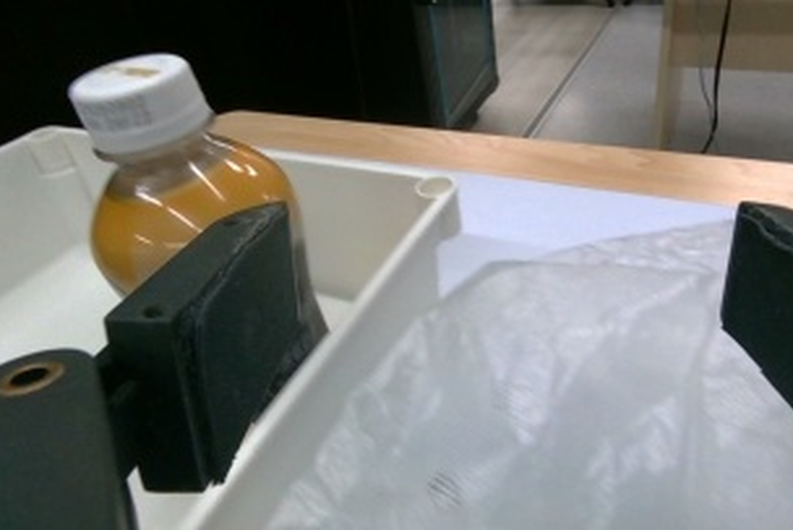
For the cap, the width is 0.029m.
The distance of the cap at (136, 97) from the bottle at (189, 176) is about 0.025m.
